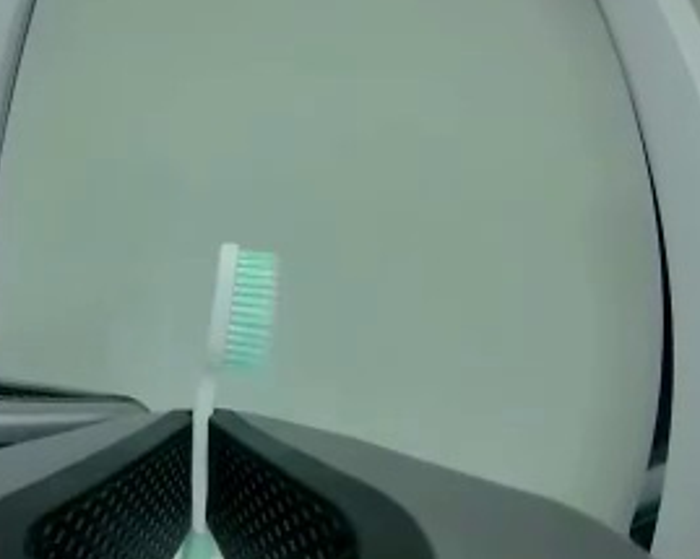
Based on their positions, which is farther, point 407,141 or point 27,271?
point 407,141

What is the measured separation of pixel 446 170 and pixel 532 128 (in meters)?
0.262

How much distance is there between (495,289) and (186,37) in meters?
0.799

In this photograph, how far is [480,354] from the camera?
2.576 feet

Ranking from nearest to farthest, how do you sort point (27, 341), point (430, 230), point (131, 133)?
1. point (27, 341)
2. point (131, 133)
3. point (430, 230)

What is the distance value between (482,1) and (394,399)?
93.0cm

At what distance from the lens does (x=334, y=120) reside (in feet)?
2.390

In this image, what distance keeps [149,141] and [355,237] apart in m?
0.420

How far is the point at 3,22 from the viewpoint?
492 millimetres

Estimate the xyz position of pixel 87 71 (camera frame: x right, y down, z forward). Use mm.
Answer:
(-502, -420, 594)

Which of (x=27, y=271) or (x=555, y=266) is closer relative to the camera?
(x=27, y=271)

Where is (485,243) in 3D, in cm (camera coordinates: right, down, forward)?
(26.7, -6.7, 80.4)

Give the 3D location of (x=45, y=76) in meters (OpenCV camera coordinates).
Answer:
(-0.594, -0.416, 0.567)

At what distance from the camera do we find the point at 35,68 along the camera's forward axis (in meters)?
0.561

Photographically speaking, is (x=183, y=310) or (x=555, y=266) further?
(x=555, y=266)

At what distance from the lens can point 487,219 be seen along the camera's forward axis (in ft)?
2.657

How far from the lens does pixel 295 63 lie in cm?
71.7

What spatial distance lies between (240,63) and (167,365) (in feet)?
1.942

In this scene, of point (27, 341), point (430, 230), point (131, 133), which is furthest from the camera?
point (430, 230)

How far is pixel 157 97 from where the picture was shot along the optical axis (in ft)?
2.075

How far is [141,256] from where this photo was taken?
1.987 ft

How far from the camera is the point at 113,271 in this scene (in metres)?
0.589

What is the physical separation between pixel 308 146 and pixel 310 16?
31.1cm
